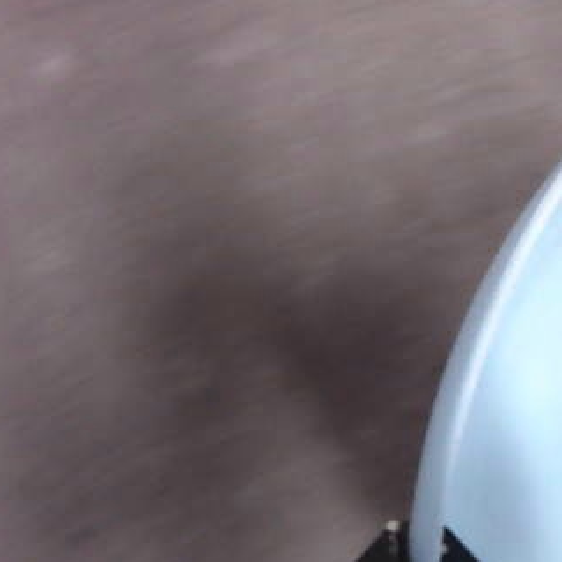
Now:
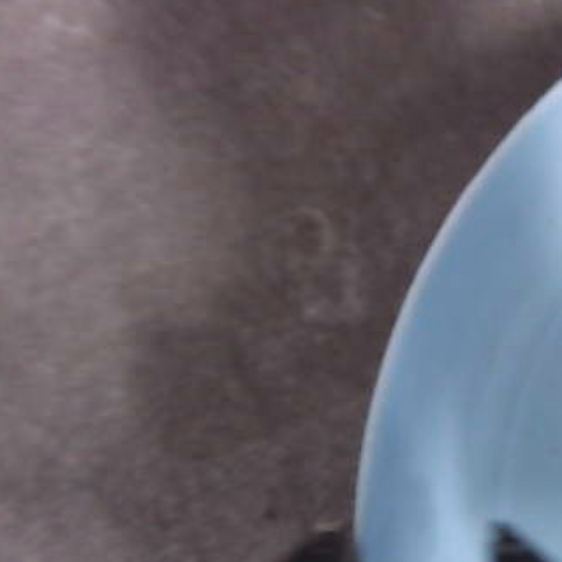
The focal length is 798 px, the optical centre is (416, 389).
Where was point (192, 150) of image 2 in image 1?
[119, 310]
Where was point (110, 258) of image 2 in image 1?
[74, 366]
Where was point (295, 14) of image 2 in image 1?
[172, 243]
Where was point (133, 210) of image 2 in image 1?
[86, 341]
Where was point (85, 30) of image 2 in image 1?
[59, 255]
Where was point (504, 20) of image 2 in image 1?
[280, 241]
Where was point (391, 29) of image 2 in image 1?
[223, 247]
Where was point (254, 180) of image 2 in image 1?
[153, 322]
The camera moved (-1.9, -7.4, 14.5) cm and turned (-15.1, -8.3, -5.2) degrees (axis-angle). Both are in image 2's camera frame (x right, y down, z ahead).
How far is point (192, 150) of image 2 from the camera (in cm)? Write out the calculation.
Match in image 1: (119, 310)
Lens distortion: small
Corrected for the turn = (119, 310) rotated by (15.1, 8.3, 5.2) degrees = (248, 72)
Disparity in y = 72 - 150 = -78 px
Pixels from centre = 72 - 389 = -317 px
Depth = (focal length * move down - pixels from centre * move ahead) / disparity = (798 * (-7.4) - (-317) * 14.5) / (-78) = (-5905.2 - (-4596.5)) / (-78) = -1308.7 / (-78) = 16.8 cm
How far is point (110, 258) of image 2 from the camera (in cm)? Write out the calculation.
Match in image 1: (74, 366)
Lens distortion: small
Corrected for the turn = (74, 366) rotated by (15.1, 8.3, 5.2) degrees = (204, 129)
Disparity in y = 129 - 258 = -129 px
Pixels from centre = 129 - 389 = -260 px
Depth = (focal length * move down - pixels from centre * move ahead) / disparity = (798 * (-7.4) - (-260) * 14.5) / (-129) = (-5905.2 - (-3770)) / (-129) = -2135.2 / (-129) = 16.6 cm
